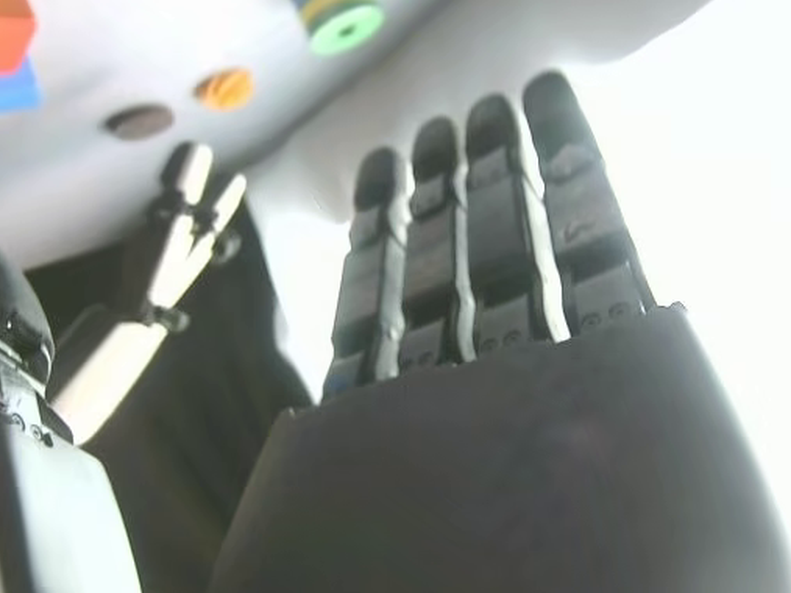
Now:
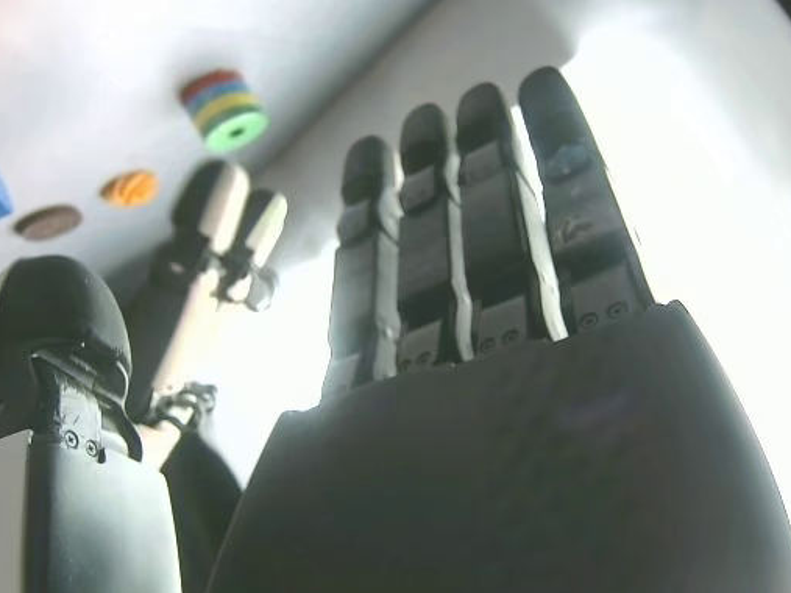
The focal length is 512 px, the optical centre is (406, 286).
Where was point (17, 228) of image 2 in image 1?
[109, 125]
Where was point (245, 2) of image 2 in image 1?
out of view
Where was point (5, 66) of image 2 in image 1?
out of view
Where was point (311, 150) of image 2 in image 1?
[420, 55]
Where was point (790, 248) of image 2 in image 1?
out of view
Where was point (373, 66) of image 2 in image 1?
out of view
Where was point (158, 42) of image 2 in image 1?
out of view
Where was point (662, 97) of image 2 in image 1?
out of view
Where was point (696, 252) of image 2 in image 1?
out of view
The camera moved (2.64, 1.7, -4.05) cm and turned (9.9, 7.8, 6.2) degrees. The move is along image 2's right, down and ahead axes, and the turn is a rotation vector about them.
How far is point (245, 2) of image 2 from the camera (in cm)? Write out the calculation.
In image 1: out of view, so can't triangulate
Depth by eye ≈ 28.6 cm
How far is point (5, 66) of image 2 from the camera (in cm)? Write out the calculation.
In image 1: out of view, so can't triangulate
Depth by eye ≈ 23.8 cm
